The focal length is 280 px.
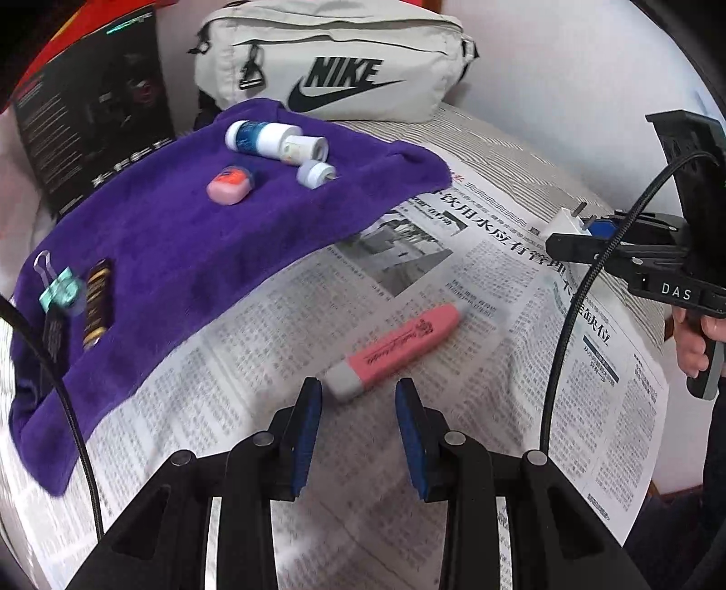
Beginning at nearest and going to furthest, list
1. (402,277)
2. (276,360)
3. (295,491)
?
(295,491) < (276,360) < (402,277)

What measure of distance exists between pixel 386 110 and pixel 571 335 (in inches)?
13.03

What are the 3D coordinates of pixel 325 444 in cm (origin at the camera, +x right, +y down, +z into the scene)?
(-1.5, 5.7, 11.3)

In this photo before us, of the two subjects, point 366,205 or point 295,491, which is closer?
point 295,491

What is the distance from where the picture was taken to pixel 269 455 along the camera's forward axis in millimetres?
70

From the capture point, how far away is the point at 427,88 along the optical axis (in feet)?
0.887

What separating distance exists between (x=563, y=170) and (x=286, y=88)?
0.430 metres

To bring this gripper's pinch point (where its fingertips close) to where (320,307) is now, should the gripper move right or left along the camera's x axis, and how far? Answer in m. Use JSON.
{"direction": "left", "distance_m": 0.021}

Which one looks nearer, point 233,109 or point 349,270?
point 349,270

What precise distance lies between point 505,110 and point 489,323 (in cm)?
59.1

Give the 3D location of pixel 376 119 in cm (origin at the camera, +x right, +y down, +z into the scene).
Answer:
(2.4, -26.0, 30.5)

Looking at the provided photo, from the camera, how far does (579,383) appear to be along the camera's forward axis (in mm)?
132

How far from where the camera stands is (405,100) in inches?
11.04

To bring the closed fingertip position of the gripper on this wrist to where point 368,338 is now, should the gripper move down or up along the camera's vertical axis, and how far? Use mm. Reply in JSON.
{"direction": "up", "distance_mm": 23}

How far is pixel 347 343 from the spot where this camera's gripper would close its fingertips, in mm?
23

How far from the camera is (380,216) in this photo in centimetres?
19.2

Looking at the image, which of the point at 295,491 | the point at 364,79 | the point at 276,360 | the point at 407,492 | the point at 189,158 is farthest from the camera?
the point at 364,79

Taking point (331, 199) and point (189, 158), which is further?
point (189, 158)

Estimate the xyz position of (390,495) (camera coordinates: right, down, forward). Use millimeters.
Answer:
(13, 77, 100)

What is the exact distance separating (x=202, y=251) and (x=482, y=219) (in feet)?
0.700

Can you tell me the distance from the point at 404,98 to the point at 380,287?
0.964 ft

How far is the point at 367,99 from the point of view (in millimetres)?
270

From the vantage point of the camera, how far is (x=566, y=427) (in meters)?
0.117

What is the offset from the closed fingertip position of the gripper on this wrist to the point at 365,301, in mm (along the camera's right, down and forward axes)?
(4, -42, 24)

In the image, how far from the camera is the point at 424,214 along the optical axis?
200 millimetres

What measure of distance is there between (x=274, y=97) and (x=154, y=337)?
0.295 metres

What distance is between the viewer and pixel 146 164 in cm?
18.8
